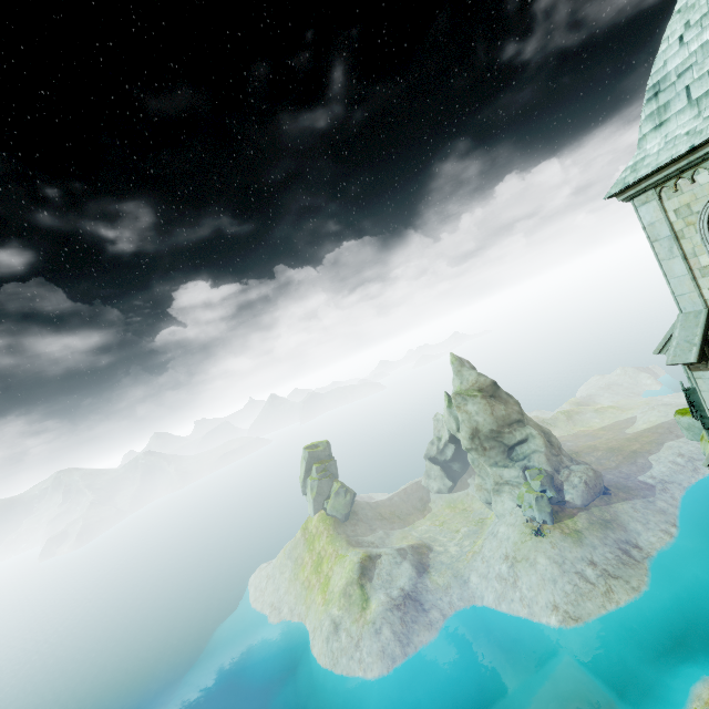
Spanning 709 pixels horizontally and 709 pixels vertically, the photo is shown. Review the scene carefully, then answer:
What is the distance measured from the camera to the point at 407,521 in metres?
78.4

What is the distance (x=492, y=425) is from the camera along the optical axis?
6469 centimetres

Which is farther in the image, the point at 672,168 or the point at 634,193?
the point at 634,193

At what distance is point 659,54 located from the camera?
11.5 meters

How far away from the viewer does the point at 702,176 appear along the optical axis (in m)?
10.6

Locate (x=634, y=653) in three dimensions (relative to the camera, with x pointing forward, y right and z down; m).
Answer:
(39.94, 31.51, 33.63)

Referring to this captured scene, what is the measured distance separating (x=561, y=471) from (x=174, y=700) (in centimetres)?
8091

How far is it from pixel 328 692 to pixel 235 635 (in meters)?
31.2

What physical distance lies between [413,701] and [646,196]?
193 ft

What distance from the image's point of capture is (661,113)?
11.4m

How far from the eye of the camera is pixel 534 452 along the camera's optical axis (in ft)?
203

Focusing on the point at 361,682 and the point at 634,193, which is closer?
the point at 634,193

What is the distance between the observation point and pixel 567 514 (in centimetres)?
5400

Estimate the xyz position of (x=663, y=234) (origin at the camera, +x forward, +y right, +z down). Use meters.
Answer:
(12.06, 10.50, -4.09)

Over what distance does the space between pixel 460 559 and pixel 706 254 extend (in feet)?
202

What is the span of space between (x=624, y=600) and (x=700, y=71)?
56236mm

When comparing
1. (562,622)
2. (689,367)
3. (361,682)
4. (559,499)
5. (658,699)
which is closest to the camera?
(689,367)

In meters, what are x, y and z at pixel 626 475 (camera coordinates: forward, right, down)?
(62.44, 47.90, 21.37)

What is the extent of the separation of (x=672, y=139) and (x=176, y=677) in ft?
351

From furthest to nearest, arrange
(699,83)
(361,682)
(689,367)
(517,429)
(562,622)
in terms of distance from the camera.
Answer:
(517,429), (361,682), (562,622), (689,367), (699,83)

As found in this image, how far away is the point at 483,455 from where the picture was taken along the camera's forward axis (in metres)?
65.1

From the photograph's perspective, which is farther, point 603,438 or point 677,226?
point 603,438

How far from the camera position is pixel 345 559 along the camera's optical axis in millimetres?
65500
